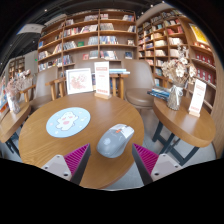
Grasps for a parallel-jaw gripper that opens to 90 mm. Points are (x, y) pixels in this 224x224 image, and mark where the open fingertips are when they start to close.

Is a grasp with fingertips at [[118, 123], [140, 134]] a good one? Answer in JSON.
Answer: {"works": false, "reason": "off_balance"}

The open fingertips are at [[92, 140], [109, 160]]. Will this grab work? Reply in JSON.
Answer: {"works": false, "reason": "slips"}

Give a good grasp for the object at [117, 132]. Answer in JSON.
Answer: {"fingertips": [[101, 135], [128, 147]]}

